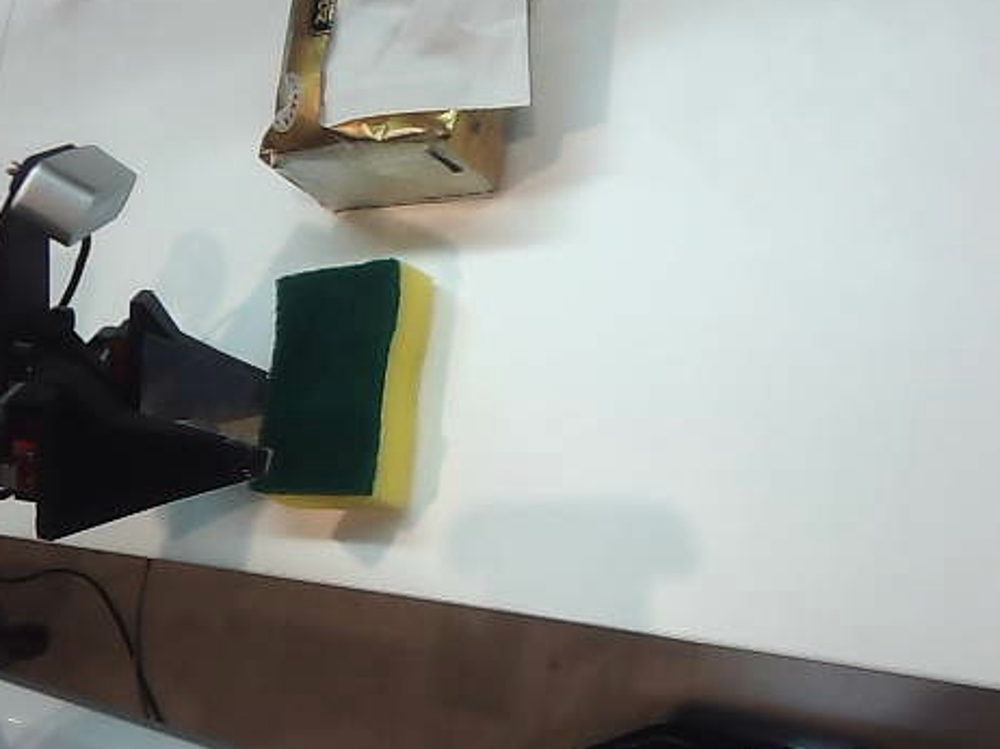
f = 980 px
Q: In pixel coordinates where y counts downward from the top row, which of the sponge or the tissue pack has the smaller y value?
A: the tissue pack
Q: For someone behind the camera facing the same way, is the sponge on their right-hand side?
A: no
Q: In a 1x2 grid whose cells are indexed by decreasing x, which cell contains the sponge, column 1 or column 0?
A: column 1
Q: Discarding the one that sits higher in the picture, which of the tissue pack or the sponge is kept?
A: the sponge
